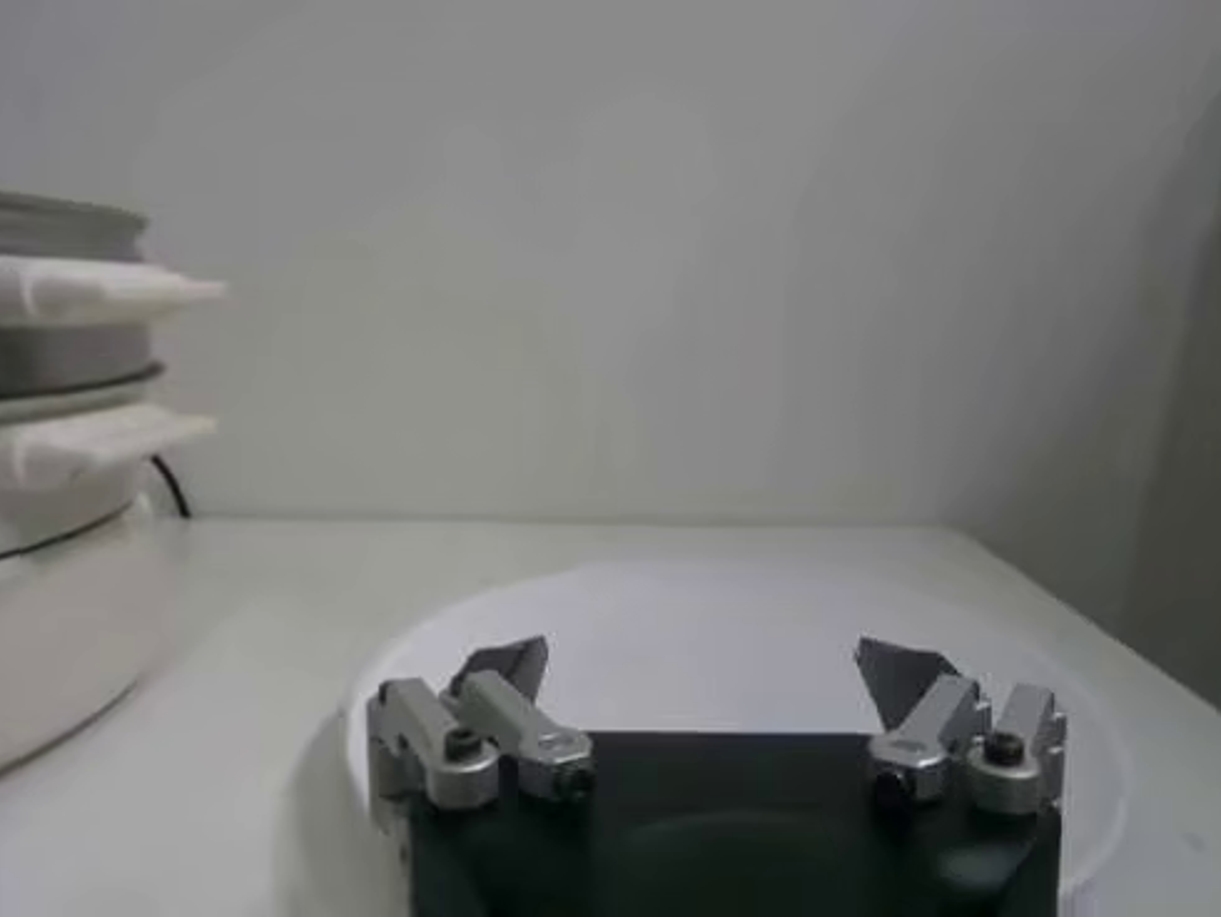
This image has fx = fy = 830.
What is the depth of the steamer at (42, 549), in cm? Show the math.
Actual size ≈ 20.8 cm
Edge pixels: (42, 198), (42, 746)
Apparent size = 746 - 198 = 548 px
Depth = focal length * actual size / apparent size = 830 * 20.8 / 548 = 31.5 cm
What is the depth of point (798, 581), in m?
0.514
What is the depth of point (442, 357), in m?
0.668
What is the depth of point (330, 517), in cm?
68.8
